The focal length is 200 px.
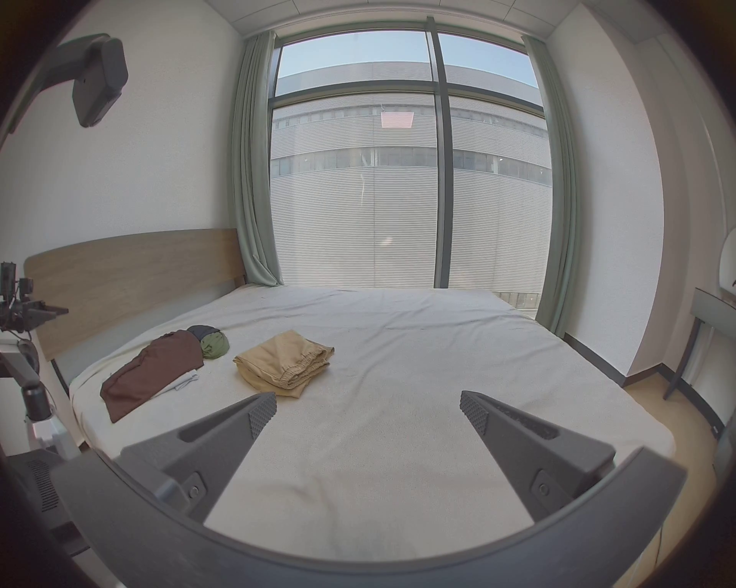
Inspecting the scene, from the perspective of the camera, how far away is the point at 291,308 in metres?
1.02

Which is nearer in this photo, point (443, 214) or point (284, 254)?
point (443, 214)

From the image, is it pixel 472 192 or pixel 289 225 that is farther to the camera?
pixel 289 225

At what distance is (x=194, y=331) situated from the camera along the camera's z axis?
62.4cm

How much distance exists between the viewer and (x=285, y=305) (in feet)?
3.50

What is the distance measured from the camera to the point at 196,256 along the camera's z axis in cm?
102.3

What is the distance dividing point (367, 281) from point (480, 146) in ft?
4.64

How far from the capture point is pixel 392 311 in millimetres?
988

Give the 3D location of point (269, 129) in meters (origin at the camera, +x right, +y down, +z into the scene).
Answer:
(-0.835, -1.415, 1.289)

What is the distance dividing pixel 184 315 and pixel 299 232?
104.8cm

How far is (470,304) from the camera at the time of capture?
1.08 m

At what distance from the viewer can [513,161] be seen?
1.15 meters

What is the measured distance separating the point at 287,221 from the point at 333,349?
1320 mm

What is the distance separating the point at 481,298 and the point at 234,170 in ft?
6.61

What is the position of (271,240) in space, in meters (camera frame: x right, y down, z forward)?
(-0.737, -0.417, 1.417)

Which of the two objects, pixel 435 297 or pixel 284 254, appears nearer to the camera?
pixel 435 297

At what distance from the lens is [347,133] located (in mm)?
1311

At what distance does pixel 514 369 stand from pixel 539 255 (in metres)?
1.39

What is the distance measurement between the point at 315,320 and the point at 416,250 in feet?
3.29

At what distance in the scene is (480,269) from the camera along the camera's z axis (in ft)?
4.66

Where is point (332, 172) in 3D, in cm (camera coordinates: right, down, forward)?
(-27.0, -96.5, 141.0)
